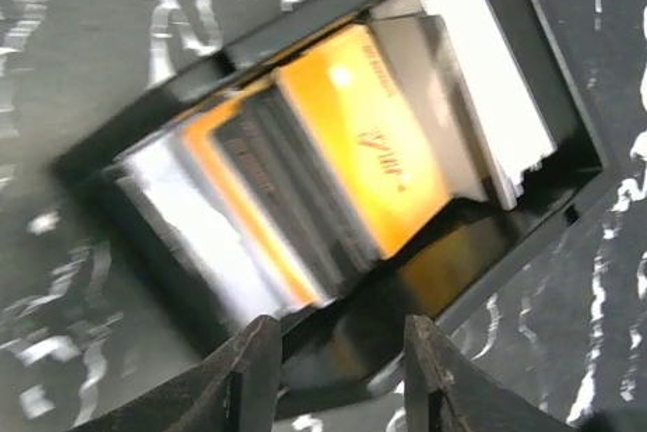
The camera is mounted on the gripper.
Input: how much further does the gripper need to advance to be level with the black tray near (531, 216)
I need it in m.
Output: 0.083 meters ahead.
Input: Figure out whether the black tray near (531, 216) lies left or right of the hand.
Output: right
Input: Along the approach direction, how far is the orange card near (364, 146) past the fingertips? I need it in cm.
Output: Close to 12.0 centimeters.
